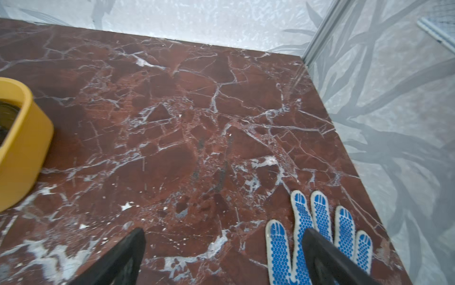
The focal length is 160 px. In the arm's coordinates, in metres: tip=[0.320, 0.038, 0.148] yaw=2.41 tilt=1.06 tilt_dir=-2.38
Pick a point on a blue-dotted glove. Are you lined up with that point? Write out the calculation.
Blue-dotted glove: pixel (320, 214)
Spot straight below the gripper: (207, 248)
Error right in the picture ≈ 0.174 m
Error up in the picture ≈ 0.044 m
Picture right, in the arm's axes = (cos(yaw), sin(yaw)) = (cos(2.41), sin(2.41)) = (-0.744, 0.668)
Picture up, in the arm's axes = (-sin(yaw), cos(yaw)) = (-0.668, -0.744)
Move = error right × picture right + error up × picture up = 0.174 × (-0.744, 0.668) + 0.044 × (-0.668, -0.744) = (-0.159, 0.083) m
New position = tip + move = (0.320, 0.038) + (-0.159, 0.083) = (0.161, 0.121) m
Length of the move = √((-0.159)² + 0.083²) = 0.179 m
Lined up (within 0.02 m)? 0.179 ≥ 0.02, so no
